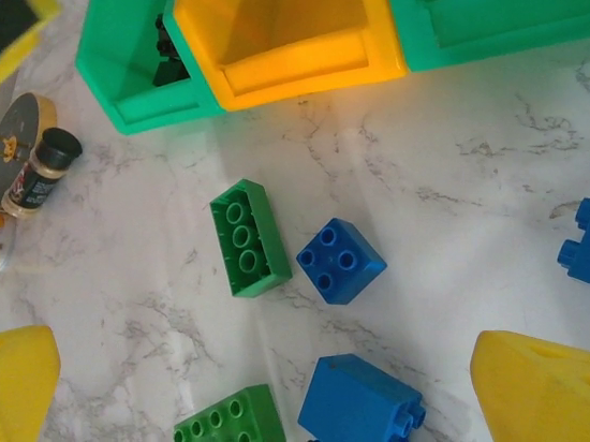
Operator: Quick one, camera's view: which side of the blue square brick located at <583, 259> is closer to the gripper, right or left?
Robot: left
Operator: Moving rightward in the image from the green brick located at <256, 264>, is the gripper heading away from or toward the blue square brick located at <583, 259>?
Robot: toward
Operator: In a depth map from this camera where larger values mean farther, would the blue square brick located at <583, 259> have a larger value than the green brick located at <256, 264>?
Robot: no
